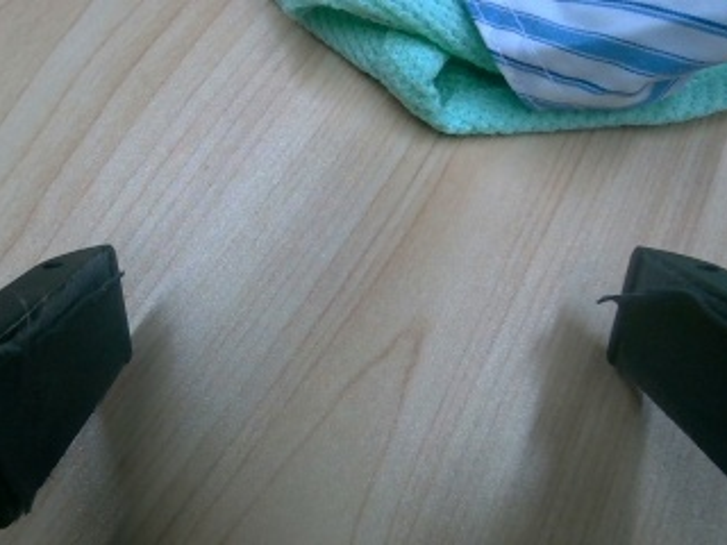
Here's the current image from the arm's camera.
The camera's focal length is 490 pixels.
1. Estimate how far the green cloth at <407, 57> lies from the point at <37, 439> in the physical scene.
10.0 centimetres
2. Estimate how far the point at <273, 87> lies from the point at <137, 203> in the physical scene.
4.3 centimetres
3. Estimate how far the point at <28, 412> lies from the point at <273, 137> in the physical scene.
7.7 centimetres
